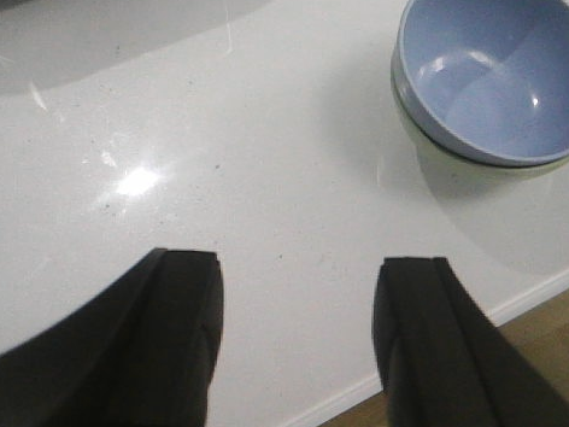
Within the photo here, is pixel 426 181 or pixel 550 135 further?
pixel 426 181

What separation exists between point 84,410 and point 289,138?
35.2 cm

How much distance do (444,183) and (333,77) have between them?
11.6 cm

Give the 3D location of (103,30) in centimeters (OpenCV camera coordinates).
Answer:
(-14.6, -14.7, 47.0)

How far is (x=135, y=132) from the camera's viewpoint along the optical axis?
0.43 metres

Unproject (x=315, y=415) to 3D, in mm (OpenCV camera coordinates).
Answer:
(18, 113, 346)

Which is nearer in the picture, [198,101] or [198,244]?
[198,244]

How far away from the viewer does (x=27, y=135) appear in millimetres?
433

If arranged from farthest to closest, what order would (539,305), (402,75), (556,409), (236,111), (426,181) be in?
(236,111), (426,181), (539,305), (402,75), (556,409)

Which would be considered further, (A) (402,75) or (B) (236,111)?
(B) (236,111)

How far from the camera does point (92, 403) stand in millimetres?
79

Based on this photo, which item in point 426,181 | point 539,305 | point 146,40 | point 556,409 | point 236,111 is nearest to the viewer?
point 556,409

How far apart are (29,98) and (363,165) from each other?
0.839 feet

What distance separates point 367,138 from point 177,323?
33.3 centimetres

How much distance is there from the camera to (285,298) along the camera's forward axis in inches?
14.71

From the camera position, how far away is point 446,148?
0.34m

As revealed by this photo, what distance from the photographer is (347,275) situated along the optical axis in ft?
1.23

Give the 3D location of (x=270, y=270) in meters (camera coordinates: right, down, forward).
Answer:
(-0.009, 0.036, 0.381)

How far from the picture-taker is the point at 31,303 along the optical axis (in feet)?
1.25

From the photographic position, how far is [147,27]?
18.47 inches

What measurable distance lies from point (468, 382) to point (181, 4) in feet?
1.49

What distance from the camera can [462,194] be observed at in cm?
39.1

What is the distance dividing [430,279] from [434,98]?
1.043 feet
